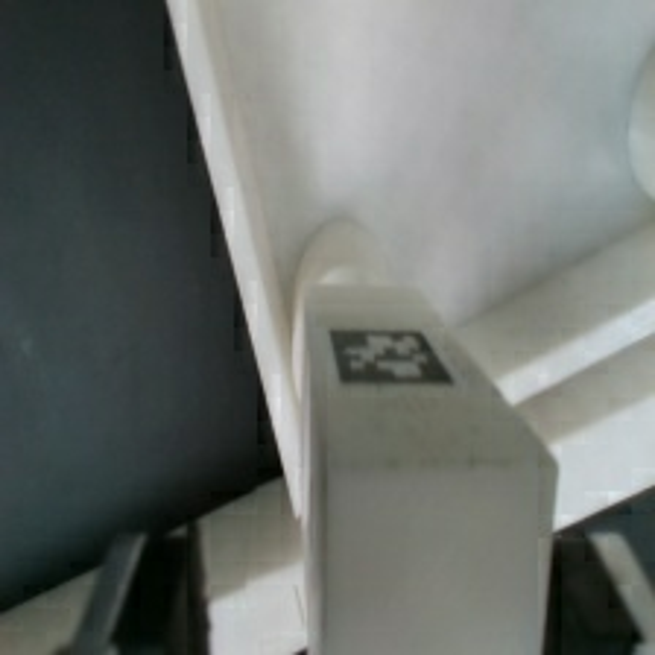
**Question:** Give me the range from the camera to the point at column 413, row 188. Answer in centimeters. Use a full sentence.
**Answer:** Looking through the camera, the point at column 413, row 188 is about 15.2 centimeters away.

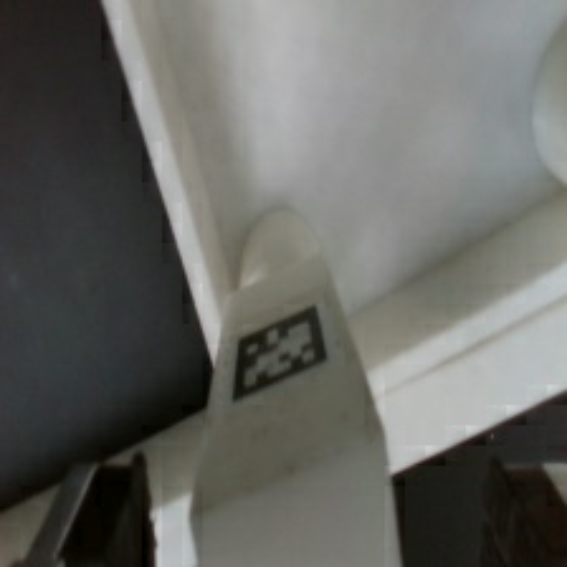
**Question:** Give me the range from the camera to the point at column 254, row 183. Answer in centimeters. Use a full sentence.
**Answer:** Looking through the camera, the point at column 254, row 183 is about 14.9 centimeters away.

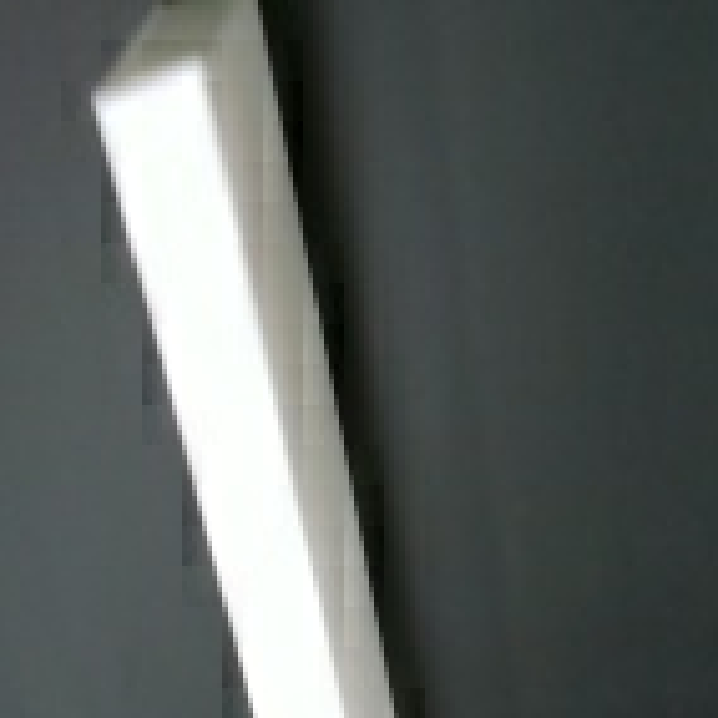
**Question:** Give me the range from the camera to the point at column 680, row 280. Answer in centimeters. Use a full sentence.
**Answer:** Looking through the camera, the point at column 680, row 280 is about 16.5 centimeters away.

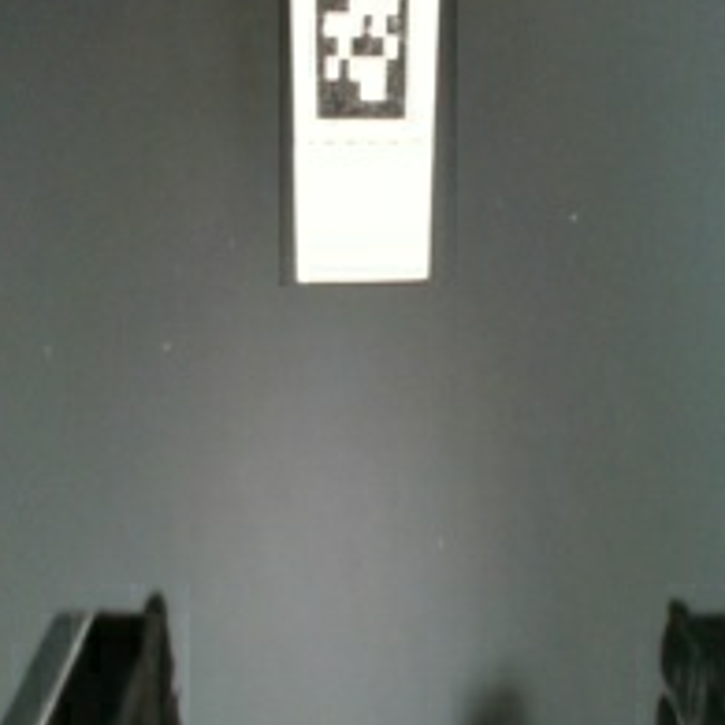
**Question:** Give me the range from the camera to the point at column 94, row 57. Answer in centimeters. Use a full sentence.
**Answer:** Looking through the camera, the point at column 94, row 57 is about 15.2 centimeters away.

